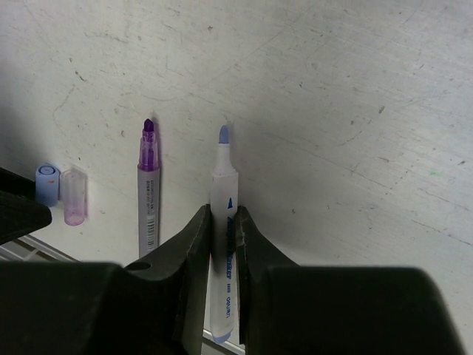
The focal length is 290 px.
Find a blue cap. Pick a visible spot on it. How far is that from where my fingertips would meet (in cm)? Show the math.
Where the fingertips would meet: at (224, 214), depth ≈ 14.9 cm
Blue cap: at (48, 174), depth ≈ 17.6 cm
Ahead = object depth − fingertip depth = 17.6 − 14.9 = 2.7 cm
Right of the fingertips ≈ -10.9 cm
Down from the fingertips ≈ -2.1 cm
Total distance = √(ahead² + right² + down²) = √(2.7² + (-10.9)² + (-2.1)²) = 11.4 cm
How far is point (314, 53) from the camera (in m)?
0.10
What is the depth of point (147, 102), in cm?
13.6
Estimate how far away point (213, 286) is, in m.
0.14
